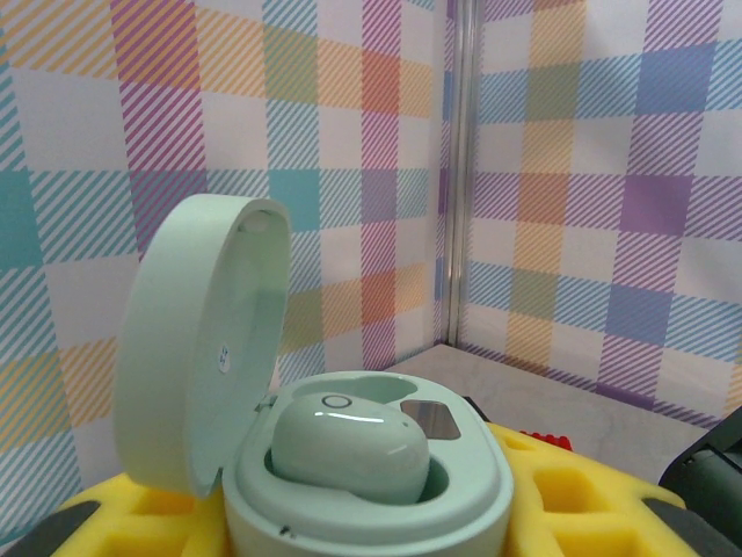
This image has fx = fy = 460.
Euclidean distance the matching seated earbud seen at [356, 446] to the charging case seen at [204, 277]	1.2 inches
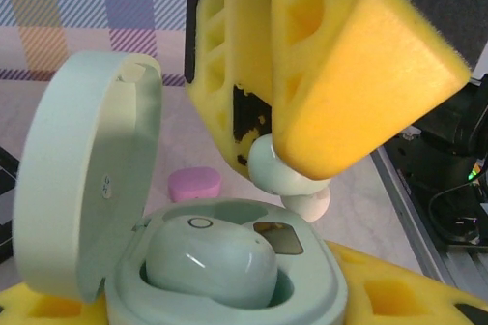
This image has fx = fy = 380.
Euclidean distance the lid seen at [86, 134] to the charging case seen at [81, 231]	0.5 inches
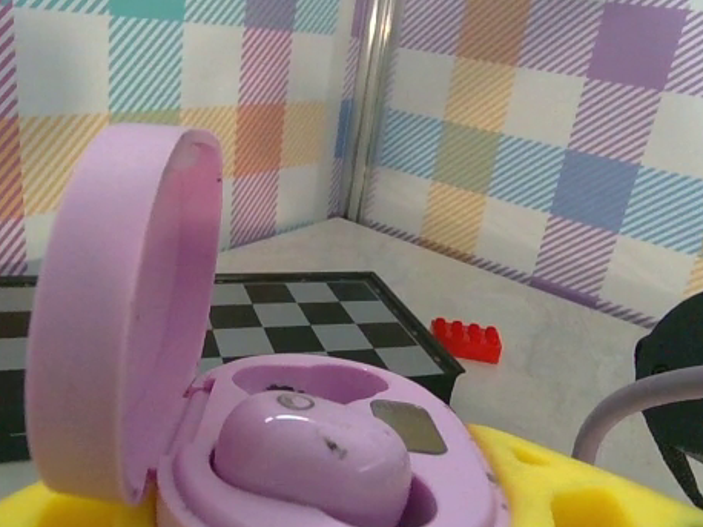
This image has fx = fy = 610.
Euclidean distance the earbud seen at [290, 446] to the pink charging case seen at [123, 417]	0.7 inches
